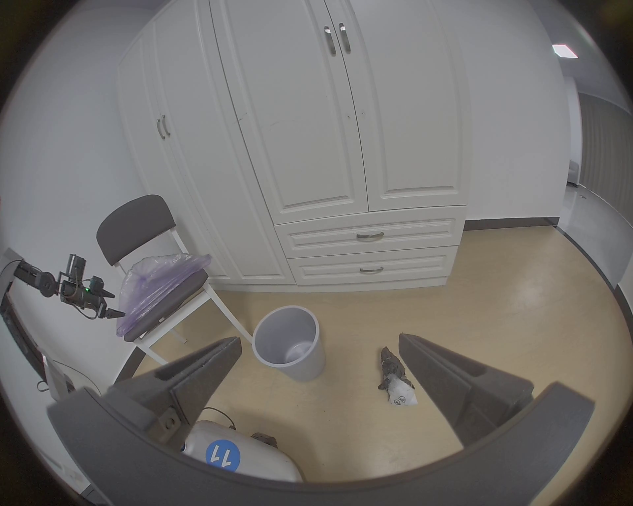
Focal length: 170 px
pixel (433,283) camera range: 0.767 meters.
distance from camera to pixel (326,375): 0.578 meters.
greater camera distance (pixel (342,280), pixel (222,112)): Pixel (342,280).
